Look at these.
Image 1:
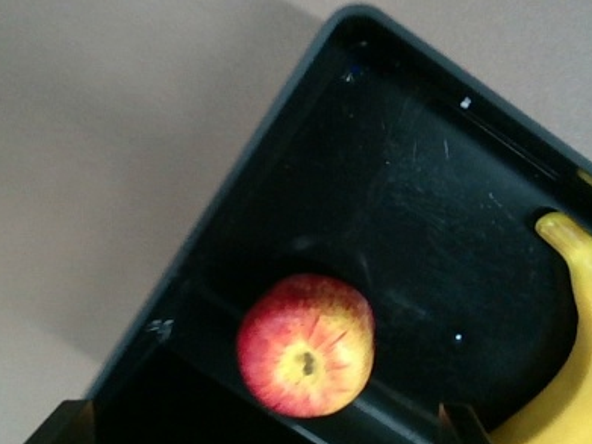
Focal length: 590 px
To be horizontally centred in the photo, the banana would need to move left.
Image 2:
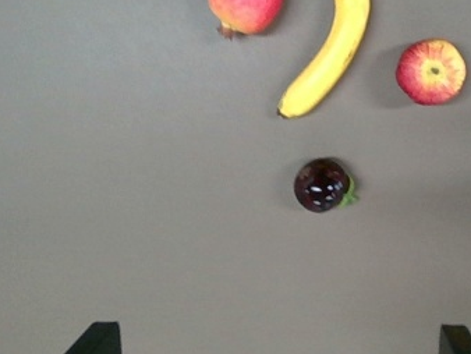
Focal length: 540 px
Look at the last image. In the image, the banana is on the right.
